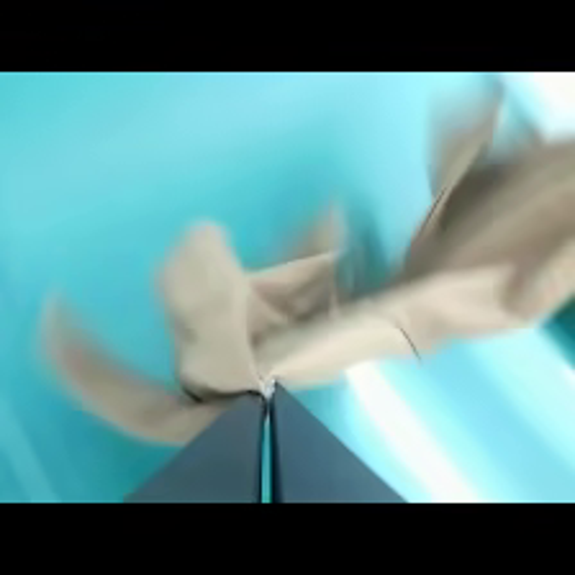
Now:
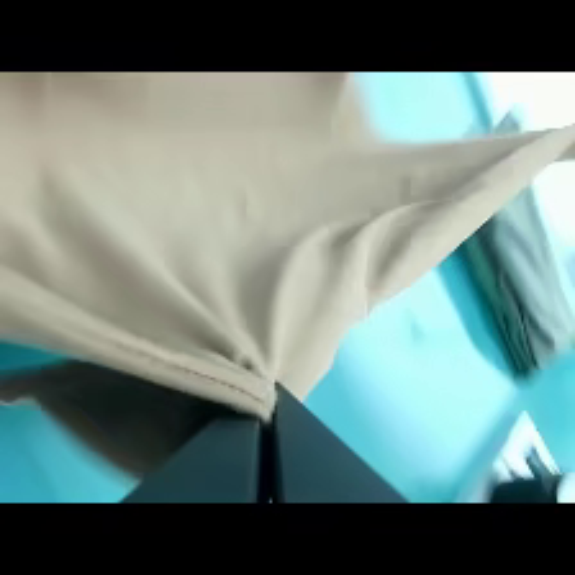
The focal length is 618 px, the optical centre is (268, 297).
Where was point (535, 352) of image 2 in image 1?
out of view
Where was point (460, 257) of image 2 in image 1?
[565, 334]
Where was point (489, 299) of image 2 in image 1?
out of view
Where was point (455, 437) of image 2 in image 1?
out of view
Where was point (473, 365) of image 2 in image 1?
out of view
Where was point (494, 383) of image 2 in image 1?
out of view
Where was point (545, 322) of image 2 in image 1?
out of view
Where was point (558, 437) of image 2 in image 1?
out of view
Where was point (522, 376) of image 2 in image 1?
out of view
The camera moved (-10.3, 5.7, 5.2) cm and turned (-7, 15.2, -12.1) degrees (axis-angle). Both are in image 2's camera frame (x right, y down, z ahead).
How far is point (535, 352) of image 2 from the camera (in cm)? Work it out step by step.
Match in image 1: out of view, so can't triangulate
Estimated depth ≈ 86.5 cm
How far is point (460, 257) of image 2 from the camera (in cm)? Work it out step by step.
Match in image 1: (565, 334)
Lens distortion: small
Without the rotation = (565, 334) rotated by (7, -15.2, 12.1) degrees = (377, 298)
Parallax in x = 377 − 460 = -83 px
Pixels from centre = 377 − 268 = 109 px
Depth = (focal length × move right − pixels from centre × move ahead) / parallax = (618 × (-10.3) − 109 × 5.2) / (-83) = (-6365.4 − 566.8) / (-83) = -6932.2 / (-83) = 83.5 cm
